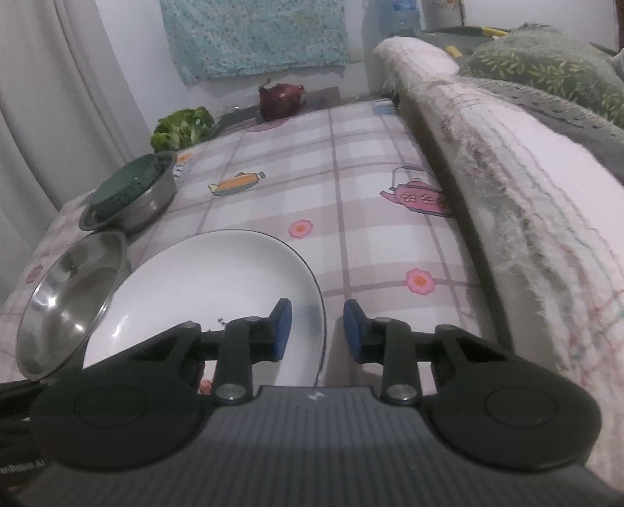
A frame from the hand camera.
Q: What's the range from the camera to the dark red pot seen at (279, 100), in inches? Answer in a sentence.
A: From the viewpoint of this photo, the dark red pot seen at (279, 100) is 21.6 in away.
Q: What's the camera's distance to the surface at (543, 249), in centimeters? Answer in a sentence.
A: The surface at (543, 249) has a depth from the camera of 12.4 cm.
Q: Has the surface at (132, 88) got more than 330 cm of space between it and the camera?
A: no
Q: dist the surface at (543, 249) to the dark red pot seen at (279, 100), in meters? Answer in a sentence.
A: The dark red pot seen at (279, 100) lies at a distance from the surface at (543, 249) of about 0.550 m.
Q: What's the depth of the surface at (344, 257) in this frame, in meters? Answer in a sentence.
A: The range from the camera to the surface at (344, 257) is 0.210 m.
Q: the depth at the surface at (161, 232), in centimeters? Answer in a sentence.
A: The distance between the lens and the surface at (161, 232) is 30.3 cm.
